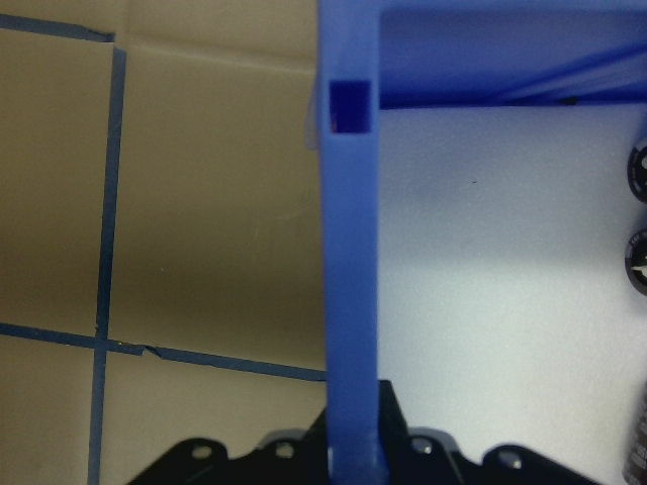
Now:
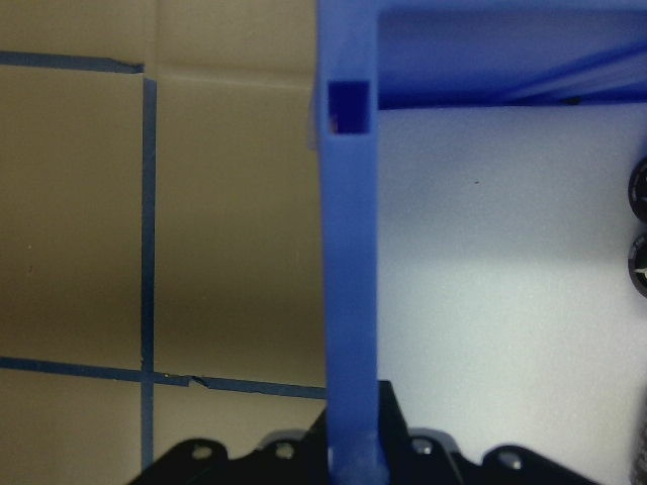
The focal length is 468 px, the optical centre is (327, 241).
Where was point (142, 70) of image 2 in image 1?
[112, 39]
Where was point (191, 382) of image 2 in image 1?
[144, 351]
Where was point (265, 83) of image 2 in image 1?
[234, 62]
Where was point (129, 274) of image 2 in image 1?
[89, 241]
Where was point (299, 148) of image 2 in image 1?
[264, 128]
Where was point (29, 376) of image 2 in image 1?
out of view
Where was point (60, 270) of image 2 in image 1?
[18, 233]
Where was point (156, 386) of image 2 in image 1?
[109, 353]
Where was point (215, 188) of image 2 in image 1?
[179, 162]
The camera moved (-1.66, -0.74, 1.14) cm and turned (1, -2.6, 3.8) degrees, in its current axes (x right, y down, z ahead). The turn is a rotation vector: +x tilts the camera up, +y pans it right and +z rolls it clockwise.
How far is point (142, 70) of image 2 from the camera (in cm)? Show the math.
Same point in image 1: (112, 39)
Lens distortion: small
Without the rotation = (112, 39) rotated by (-1, 2.6, -3.8) degrees = (126, 66)
Shift in x = 126 - 142 = -16 px
Pixels from centre = 126 - 327 = -201 px
Depth = (focal length × move right - pixels from centre × move ahead) / shift = (468 × (-1.66) - (-201) × 1.14) / (-16) = (-776.88 - (-229.14)) / (-16) = -547.74 / (-16) = 34.2 cm
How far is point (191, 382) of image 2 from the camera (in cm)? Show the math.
Same point in image 1: (144, 351)
Lens distortion: small
Without the rotation = (144, 351) rotated by (-1, 2.6, -3.8) degrees = (175, 369)
Shift in x = 175 - 191 = -16 px
Pixels from centre = 175 - 327 = -152 px
Depth = (focal length × move right - pixels from centre × move ahead) / shift = (468 × (-1.66) - (-152) × 1.14) / (-16) = (-776.88 - (-173.28)) / (-16) = -603.6 / (-16) = 37.7 cm
